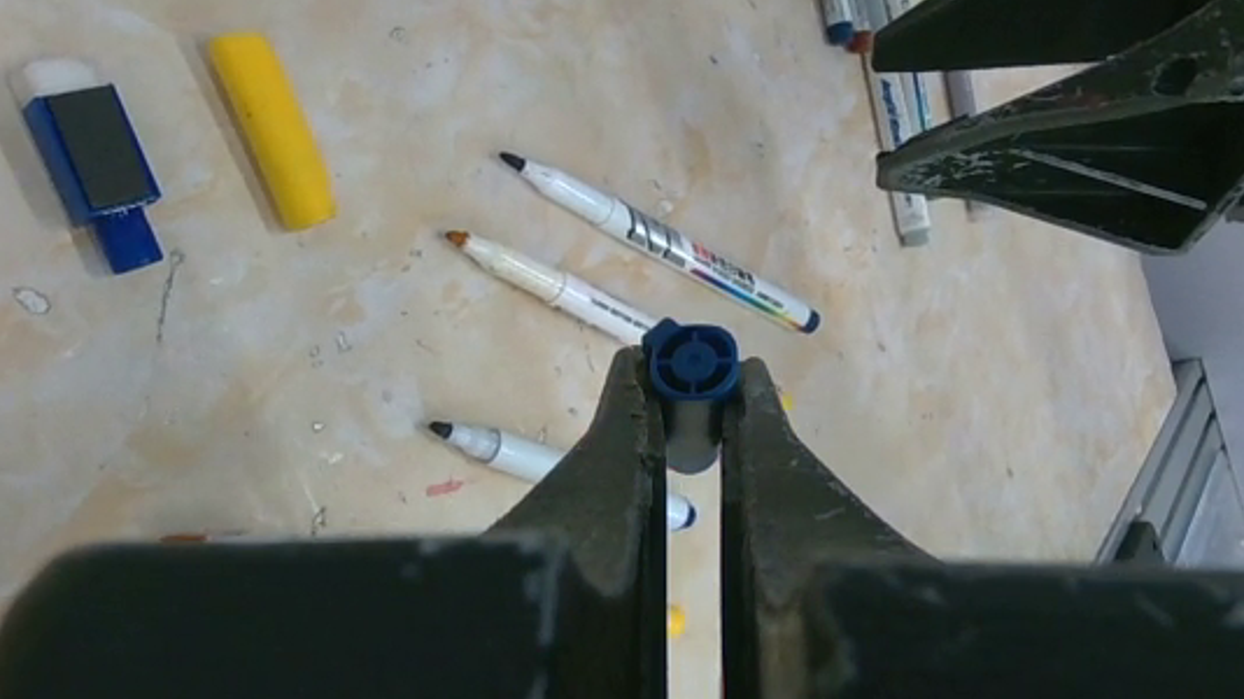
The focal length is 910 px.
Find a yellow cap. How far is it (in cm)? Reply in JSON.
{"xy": [257, 87], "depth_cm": 18.7}
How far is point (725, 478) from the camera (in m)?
0.093
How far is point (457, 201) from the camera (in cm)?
23.0
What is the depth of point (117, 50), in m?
0.177
